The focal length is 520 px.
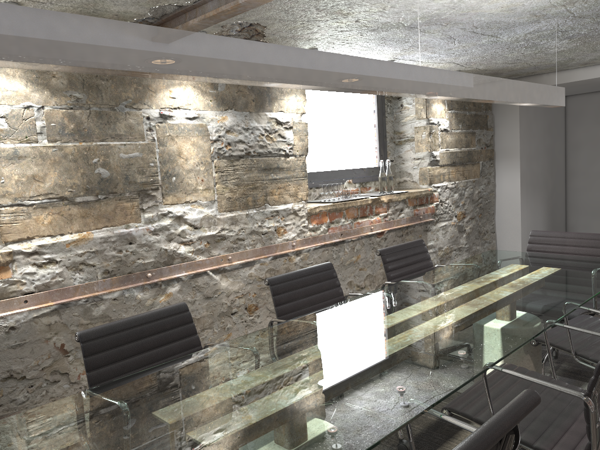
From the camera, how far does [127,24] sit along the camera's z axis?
1.21 m

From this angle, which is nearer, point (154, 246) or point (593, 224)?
point (154, 246)

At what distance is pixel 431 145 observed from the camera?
493cm

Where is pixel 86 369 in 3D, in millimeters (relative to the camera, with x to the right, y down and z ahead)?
(-756, 511, 1839)

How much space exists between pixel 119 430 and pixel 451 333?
121cm

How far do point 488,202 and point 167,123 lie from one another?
4007 mm

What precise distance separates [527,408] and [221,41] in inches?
46.1

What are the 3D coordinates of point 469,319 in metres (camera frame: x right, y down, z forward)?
(0.70, 0.39, 2.13)

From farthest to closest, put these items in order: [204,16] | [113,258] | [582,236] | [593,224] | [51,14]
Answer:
[593,224]
[582,236]
[113,258]
[204,16]
[51,14]

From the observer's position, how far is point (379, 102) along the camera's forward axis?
4.94 metres

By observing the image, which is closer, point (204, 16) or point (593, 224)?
point (204, 16)

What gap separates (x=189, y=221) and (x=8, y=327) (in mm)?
1095

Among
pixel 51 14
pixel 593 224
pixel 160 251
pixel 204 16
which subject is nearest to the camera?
pixel 51 14

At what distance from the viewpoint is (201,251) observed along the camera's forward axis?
10.5 ft

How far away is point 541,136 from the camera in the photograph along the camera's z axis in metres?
6.04

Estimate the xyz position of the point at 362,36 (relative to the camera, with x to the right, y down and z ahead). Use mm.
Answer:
(390, -1178, 3250)

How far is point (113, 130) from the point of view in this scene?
2768 mm

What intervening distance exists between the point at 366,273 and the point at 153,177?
81.0 inches

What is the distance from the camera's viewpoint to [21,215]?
2472 millimetres

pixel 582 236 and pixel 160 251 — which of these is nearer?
pixel 160 251

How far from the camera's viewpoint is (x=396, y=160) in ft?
16.9

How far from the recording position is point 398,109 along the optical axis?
508 cm

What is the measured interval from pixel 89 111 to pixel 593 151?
596cm
